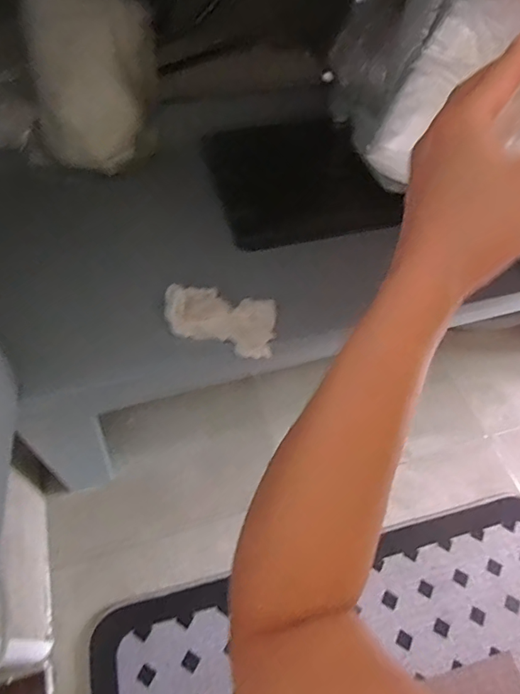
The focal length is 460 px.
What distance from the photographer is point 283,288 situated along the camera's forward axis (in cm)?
50.7

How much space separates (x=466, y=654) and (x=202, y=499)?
350 mm

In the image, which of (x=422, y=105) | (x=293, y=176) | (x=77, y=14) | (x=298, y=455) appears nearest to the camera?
(x=298, y=455)

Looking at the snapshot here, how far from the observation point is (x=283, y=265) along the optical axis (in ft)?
1.655

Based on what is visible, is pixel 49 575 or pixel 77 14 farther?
pixel 49 575

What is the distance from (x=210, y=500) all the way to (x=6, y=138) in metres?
0.493

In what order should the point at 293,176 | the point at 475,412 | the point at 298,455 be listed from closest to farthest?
the point at 298,455
the point at 293,176
the point at 475,412

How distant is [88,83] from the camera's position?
0.474 meters

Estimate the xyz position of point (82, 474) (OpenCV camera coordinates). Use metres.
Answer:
(-0.226, 0.163, 0.582)

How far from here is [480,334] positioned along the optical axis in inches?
30.35

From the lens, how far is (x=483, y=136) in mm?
201

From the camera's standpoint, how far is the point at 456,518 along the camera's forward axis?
0.600m

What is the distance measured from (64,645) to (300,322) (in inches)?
17.33

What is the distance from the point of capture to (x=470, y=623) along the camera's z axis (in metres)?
0.526

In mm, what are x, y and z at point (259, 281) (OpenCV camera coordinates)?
(-1, -72, 504)

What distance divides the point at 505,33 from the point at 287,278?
0.961 feet

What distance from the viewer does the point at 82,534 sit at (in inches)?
22.41

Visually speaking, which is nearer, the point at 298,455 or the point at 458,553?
the point at 298,455

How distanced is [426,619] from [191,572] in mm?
279

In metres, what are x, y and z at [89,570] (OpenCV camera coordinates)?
(-0.203, 0.267, 0.546)

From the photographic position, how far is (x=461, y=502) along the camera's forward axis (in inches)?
24.11

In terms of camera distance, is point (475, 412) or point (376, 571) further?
point (475, 412)

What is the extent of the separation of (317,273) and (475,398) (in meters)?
0.369
